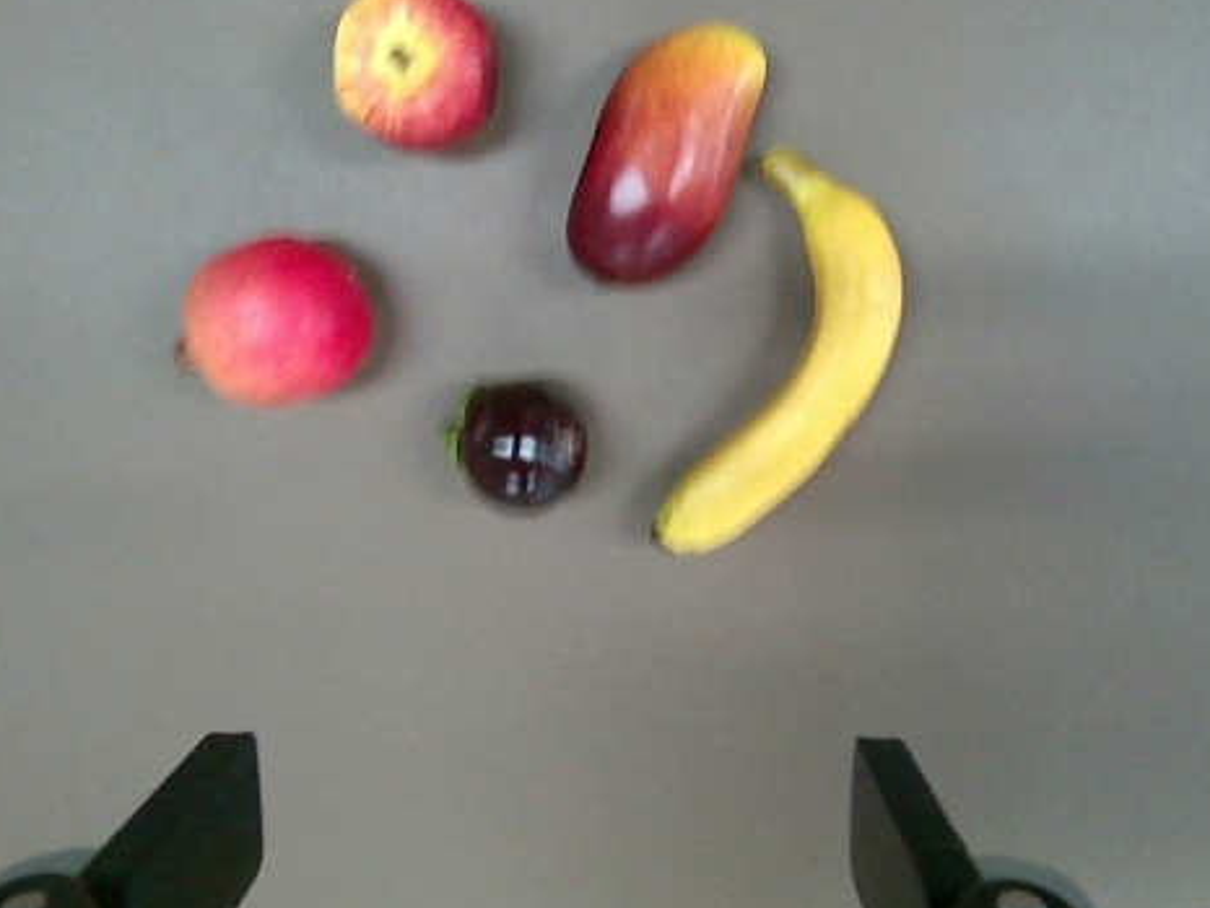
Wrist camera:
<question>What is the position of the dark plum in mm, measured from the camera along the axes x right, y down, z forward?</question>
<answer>[-42, 14, 441]</answer>
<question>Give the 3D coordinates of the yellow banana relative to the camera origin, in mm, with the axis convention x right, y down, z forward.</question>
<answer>[86, -22, 454]</answer>
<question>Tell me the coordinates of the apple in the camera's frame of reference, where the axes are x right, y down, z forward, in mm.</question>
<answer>[-83, -139, 404]</answer>
